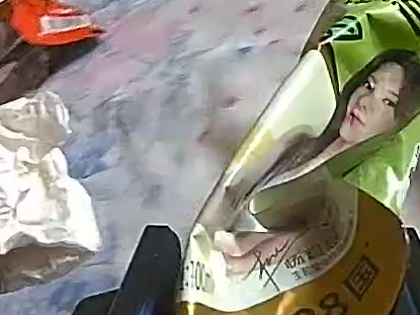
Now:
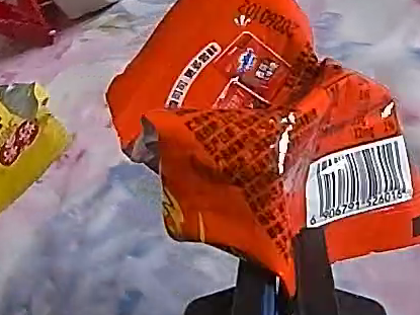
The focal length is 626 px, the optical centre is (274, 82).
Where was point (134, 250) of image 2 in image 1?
hidden
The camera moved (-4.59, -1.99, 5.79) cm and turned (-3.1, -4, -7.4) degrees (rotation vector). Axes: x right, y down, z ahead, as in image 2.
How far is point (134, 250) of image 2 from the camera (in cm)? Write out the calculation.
In image 1: hidden, so can't triangulate
Estimated depth: about 22.6 cm
